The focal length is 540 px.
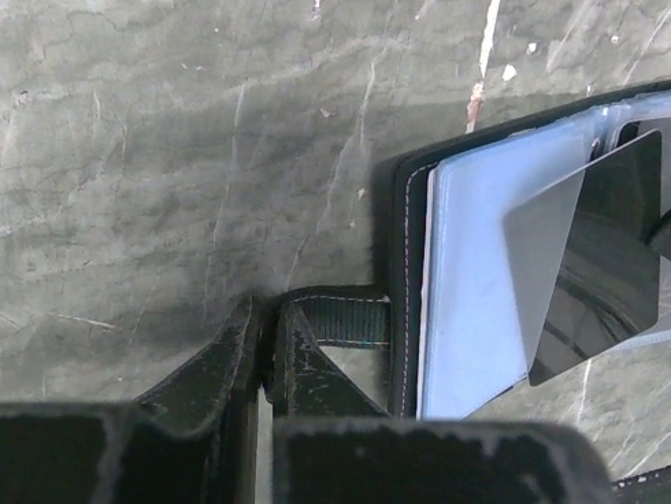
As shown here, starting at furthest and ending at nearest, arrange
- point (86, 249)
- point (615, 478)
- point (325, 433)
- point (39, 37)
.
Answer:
1. point (615, 478)
2. point (86, 249)
3. point (39, 37)
4. point (325, 433)

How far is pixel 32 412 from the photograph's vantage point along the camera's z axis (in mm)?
34

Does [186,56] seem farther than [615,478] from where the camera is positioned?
No

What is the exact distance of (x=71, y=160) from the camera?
11.6cm

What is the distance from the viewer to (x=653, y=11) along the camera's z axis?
6.28 inches

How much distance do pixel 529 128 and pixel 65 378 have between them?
144 mm

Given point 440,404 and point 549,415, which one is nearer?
point 440,404

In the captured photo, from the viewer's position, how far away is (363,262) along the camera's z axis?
0.159 m

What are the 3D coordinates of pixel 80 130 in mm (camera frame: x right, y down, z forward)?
(-56, -27, 114)

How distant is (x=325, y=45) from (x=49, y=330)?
0.322 feet

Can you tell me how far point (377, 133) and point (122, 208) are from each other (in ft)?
0.221

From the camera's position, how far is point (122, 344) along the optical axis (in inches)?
5.53

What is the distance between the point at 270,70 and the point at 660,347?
211 millimetres

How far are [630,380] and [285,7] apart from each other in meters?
0.217

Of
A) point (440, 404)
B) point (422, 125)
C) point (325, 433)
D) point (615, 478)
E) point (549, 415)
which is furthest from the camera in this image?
point (615, 478)

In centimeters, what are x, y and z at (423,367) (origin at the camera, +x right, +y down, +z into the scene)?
(2.7, 3.5, 16.6)

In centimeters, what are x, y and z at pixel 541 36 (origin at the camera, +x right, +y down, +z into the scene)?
(5.6, -5.9, 14.9)

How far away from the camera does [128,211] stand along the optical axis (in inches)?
4.94

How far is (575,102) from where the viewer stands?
0.534 feet

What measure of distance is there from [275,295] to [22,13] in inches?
3.57

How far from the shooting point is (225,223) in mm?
137

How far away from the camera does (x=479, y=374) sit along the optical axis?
18.1 cm

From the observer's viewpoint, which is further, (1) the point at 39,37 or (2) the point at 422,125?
(2) the point at 422,125
